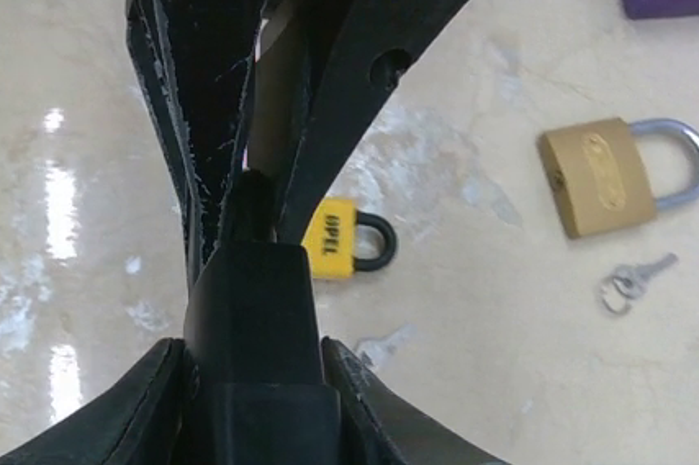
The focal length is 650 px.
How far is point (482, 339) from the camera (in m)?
0.37
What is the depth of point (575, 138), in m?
0.38
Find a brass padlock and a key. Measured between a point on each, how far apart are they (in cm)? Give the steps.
Brass padlock: pixel (591, 159), depth ≈ 37.5 cm
Key: pixel (631, 280), depth ≈ 37.9 cm
Difference in the image plane ≈ 7.5 cm
Depth difference = 37.9 - 37.5 = 0.4 cm
Total distance = √(difference in the image plane² + depth difference²) = √(7.5² + 0.4²) = 7.5 cm
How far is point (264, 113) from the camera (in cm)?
15.1
